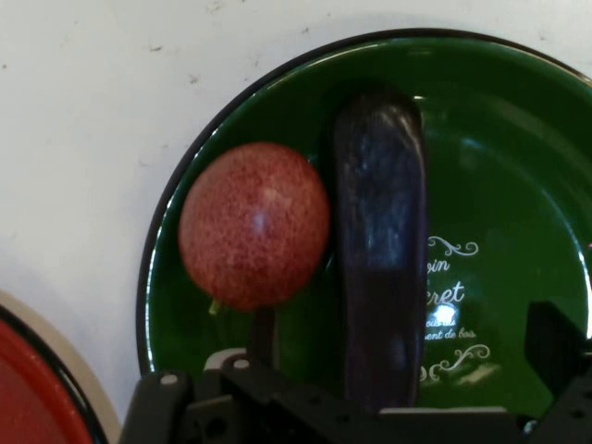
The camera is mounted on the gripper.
**Pick the farther one: the round red fruit @ [254, 226] or the red plate @ [29, 388].**
red plate

**What's the distance from my viewpoint to point [178, 240]? Give it in cm. Digits only.**
22.3

**How far off is point [502, 335] from whoever took this picture? Give it in cm. Digits only.**
24.1

**Out of point [233, 75] and point [383, 304], which is closer in?**
point [383, 304]

**Let me know the depth of point [45, 150]. Give it in cm. Digits only.**
27.1

**Which lies at a shorter distance from the camera: the green plate @ [518, 138] or the dark purple eggplant @ [381, 240]?**
dark purple eggplant

